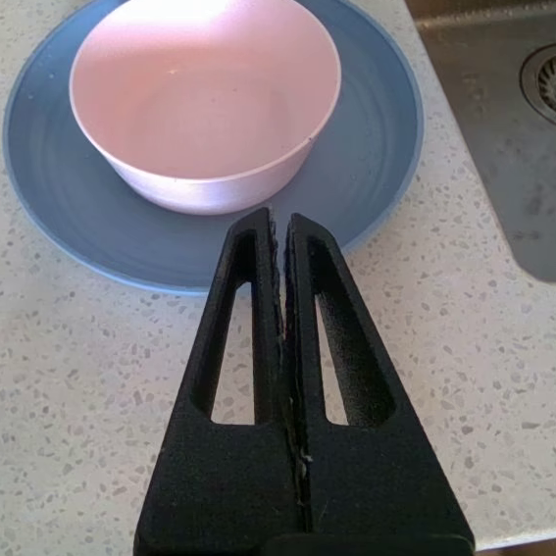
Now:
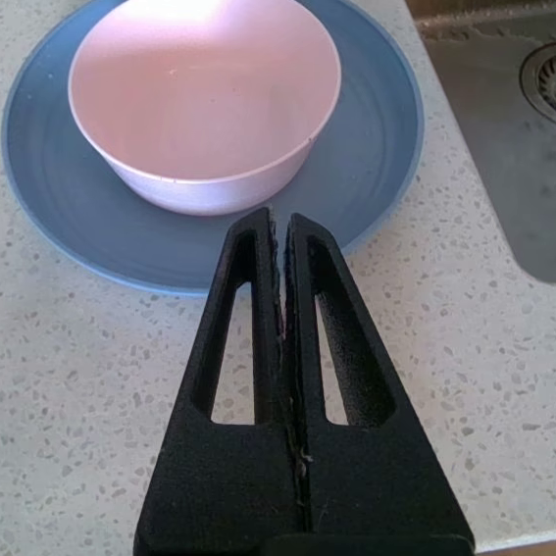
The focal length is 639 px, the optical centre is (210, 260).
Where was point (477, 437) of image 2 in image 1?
[476, 436]
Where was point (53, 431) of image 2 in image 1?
[54, 430]
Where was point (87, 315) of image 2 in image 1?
[88, 314]
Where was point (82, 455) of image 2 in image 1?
[83, 453]
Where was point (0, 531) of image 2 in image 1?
[1, 529]
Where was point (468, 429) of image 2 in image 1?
[467, 428]
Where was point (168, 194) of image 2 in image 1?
[168, 194]
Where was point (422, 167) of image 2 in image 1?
[421, 167]
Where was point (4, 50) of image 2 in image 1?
[5, 50]
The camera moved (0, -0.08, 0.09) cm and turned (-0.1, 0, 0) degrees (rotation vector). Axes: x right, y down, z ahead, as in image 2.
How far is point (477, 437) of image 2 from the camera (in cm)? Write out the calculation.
Same point in image 1: (476, 436)
Lens distortion: small
Corrected for the turn = (476, 436) rotated by (0.1, 0, 0) degrees = (476, 435)
Disparity in y = 435 − 437 = -2 px, too small to triangulate
Depth ≈ 23.9 cm
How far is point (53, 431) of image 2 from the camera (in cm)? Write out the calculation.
Same point in image 1: (54, 430)
Lens distortion: small
Corrected for the turn = (54, 430) rotated by (0.1, 0, 0) degrees = (54, 429)
Disparity in y = 429 − 431 = -2 px, too small to triangulate
Depth ≈ 24.9 cm
